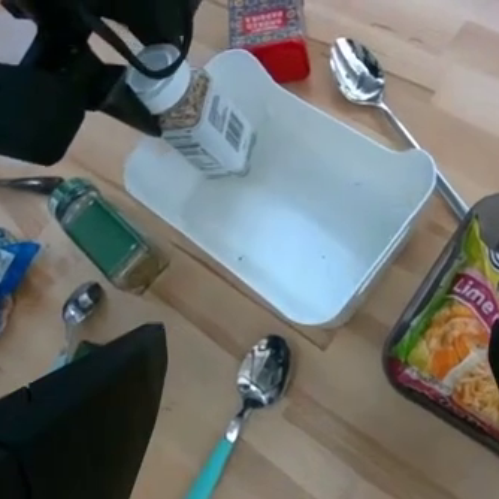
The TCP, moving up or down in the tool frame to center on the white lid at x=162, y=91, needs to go 5.1 cm up.
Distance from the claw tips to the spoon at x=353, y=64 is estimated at 35.8 cm.
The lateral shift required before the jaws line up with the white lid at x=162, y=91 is 9.1 cm left.
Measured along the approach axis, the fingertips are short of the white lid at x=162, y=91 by 21.8 cm.
